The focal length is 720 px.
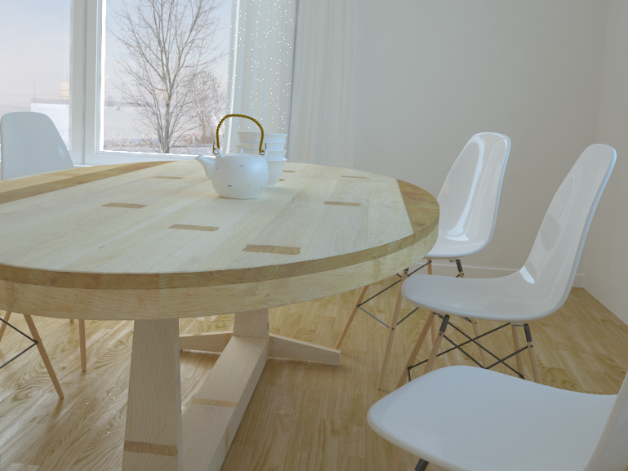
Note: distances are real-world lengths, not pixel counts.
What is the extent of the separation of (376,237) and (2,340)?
2025 mm

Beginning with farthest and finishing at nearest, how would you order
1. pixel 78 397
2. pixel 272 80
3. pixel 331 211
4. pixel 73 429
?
pixel 272 80
pixel 78 397
pixel 73 429
pixel 331 211

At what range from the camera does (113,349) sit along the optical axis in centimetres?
279

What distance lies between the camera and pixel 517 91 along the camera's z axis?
13.6 feet

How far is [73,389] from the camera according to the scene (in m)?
2.39

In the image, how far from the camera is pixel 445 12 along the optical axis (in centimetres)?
411

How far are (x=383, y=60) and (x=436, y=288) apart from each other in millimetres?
2369

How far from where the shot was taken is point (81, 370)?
2568mm

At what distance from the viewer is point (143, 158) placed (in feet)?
14.6

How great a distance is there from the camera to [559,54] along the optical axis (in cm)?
410

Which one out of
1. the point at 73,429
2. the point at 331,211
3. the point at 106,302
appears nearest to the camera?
the point at 106,302

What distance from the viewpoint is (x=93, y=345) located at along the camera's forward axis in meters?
2.82

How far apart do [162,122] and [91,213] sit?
310cm

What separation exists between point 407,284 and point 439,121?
2.31m

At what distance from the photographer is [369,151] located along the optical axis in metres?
4.28

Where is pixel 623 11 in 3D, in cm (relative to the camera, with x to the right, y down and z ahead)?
(161, -117, 378)

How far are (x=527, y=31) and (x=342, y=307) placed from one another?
191cm

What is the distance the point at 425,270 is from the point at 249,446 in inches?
96.9

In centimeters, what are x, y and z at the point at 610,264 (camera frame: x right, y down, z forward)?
(153, 14, 384)

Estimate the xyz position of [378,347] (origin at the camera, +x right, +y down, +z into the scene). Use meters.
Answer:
(0.26, 0.46, 3.02)

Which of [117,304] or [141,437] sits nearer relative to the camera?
[117,304]

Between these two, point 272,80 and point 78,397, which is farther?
point 272,80

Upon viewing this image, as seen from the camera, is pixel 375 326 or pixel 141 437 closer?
pixel 141 437
